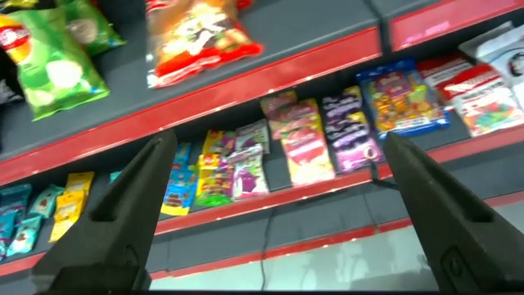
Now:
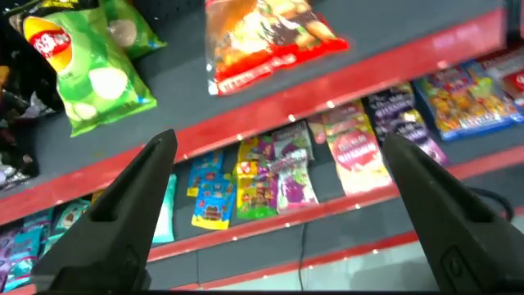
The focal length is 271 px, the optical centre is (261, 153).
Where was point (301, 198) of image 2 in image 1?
[254, 188]
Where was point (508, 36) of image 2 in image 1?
[383, 49]
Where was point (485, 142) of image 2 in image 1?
[416, 142]
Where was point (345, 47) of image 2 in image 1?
[258, 51]
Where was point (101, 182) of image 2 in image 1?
[57, 161]
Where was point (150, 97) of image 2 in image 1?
[103, 88]
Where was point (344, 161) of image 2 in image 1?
[294, 155]
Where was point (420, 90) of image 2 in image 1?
[366, 94]
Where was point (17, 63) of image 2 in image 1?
out of view
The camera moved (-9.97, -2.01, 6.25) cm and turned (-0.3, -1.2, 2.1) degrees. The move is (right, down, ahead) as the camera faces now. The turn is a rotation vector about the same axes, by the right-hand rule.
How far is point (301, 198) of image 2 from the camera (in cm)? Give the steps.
Same point in image 1: (254, 188)
Lens distortion: small
Corrected for the turn = (254, 188) rotated by (0.3, 1.2, -2.1) degrees = (261, 187)
Parallax in x = 261 - 301 = -40 px
Pixels from centre = 261 - 261 = 0 px
Depth = (focal length × move right - pixels from centre × move ahead) / parallax = (271 × (-9.97) - 0 × 6.25) / (-40) = (-2701.87 - 0) / (-40) = -2701.87 / (-40) = 67.5 cm
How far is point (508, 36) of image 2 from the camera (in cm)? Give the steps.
Same point in image 1: (383, 49)
Lens distortion: small
Corrected for the turn = (383, 49) rotated by (0.3, 1.2, -2.1) degrees = (386, 42)
Parallax in x = 386 - 508 = -122 px
Pixels from centre = 386 - 261 = 125 px
Depth = (focal length × move right - pixels from centre × move ahead) / parallax = (271 × (-9.97) - 125 × 6.25) / (-122) = (-2701.87 - 781.25) / (-122) = -3483.12 / (-122) = 28.6 cm
